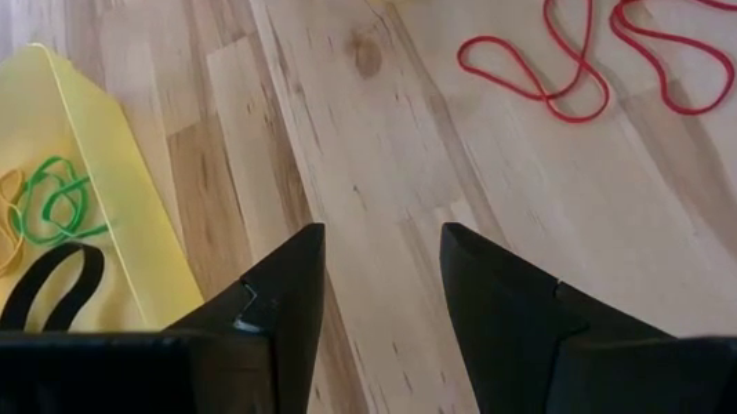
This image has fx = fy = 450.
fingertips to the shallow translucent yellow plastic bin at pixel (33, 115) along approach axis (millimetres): 221
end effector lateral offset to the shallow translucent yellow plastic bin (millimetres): left: 244
